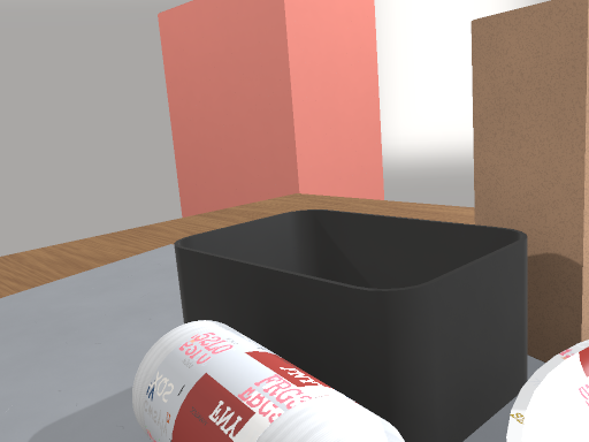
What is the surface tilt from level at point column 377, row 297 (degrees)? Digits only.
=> 89
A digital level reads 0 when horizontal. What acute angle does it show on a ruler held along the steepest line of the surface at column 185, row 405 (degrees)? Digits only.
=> 51
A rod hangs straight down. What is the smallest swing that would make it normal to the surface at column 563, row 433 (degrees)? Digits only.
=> 39
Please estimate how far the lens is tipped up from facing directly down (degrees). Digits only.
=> 79
